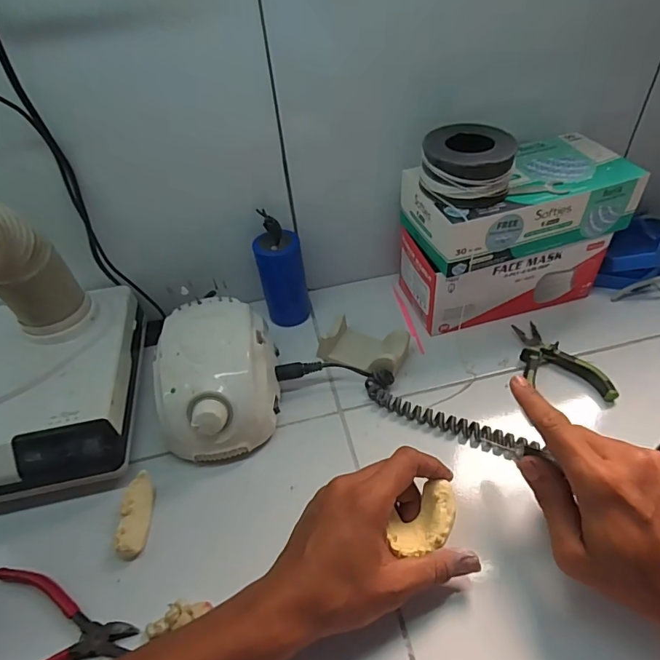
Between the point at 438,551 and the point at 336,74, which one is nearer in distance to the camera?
the point at 438,551

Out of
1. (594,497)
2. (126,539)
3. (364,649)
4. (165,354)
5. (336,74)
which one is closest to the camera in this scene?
(594,497)

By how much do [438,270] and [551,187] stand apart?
12.9 centimetres

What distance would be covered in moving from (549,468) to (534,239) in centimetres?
23.3

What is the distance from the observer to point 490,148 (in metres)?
0.415

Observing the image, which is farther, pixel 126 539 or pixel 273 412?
pixel 273 412

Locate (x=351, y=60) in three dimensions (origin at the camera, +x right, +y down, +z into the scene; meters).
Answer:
(0.026, -0.305, 0.538)

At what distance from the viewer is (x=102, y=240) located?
0.556 metres

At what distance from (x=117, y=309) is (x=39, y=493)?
7.20 inches

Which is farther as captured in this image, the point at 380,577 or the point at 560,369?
the point at 560,369

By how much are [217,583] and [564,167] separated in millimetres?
499

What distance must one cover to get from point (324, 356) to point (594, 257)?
0.309m

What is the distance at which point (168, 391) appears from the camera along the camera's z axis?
40.6cm

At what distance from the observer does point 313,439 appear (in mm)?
439

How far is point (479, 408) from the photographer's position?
0.432 meters

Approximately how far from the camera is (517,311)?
51.1 centimetres

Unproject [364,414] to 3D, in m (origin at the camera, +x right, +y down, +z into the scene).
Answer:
(0.035, 0.083, 0.450)

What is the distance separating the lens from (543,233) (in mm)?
446

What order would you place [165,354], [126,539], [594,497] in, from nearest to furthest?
[594,497], [126,539], [165,354]

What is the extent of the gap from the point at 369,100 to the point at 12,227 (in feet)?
1.312

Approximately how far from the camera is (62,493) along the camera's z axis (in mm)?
398

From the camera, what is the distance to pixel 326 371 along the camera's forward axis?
48.6cm

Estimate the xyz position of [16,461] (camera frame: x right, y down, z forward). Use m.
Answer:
(-0.250, 0.106, 0.377)
